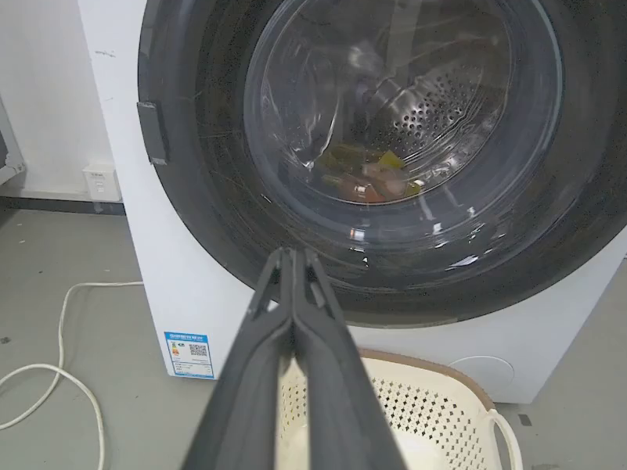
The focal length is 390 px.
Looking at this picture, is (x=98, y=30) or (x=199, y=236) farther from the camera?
(x=199, y=236)

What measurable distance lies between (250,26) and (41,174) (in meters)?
1.03

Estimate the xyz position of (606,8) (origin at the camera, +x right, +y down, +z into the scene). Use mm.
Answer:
(233, -181, 302)

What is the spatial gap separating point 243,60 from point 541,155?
0.31 metres

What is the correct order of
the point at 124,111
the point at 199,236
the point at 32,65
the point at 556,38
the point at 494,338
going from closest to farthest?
the point at 556,38 → the point at 124,111 → the point at 199,236 → the point at 494,338 → the point at 32,65

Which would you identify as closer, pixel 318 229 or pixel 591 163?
pixel 591 163

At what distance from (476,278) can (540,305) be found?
0.15 meters

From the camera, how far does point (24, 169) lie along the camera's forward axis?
41.38 inches

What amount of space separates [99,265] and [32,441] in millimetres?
452

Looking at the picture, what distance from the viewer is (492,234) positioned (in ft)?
1.38

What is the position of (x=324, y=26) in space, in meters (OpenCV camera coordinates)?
(0.010, -0.201, 0.368)

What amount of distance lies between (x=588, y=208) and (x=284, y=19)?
0.35 m

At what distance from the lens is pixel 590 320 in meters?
0.84

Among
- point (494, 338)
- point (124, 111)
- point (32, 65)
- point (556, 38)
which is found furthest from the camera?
point (32, 65)

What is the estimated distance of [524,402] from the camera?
0.63 metres

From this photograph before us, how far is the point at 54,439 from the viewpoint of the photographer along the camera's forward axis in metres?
0.57

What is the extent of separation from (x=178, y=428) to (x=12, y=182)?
955 millimetres

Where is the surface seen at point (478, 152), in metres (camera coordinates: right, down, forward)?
(0.184, -0.092, 0.436)

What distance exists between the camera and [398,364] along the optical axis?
0.56 m

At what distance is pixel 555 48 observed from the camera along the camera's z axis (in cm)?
33.9

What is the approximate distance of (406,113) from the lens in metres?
0.42

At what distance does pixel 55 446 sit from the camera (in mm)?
565

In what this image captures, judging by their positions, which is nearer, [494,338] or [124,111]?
[124,111]
